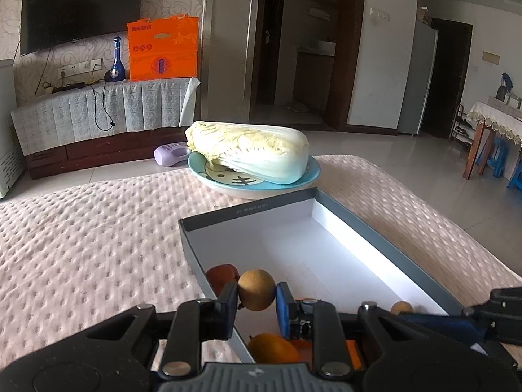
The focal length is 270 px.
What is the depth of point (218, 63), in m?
1.723
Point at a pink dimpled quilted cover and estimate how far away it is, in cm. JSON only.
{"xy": [77, 244], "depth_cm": 26.8}
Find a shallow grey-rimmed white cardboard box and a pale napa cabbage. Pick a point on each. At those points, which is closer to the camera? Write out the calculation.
Shallow grey-rimmed white cardboard box: pixel (384, 248), depth: about 25.2 cm
Pale napa cabbage: pixel (250, 150), depth: about 37.2 cm
Compare the depths: 25.2 < 37.2
Closer: shallow grey-rimmed white cardboard box
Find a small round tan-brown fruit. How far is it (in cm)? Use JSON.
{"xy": [257, 290], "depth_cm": 14.5}
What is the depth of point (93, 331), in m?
0.073
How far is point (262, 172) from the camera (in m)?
0.381
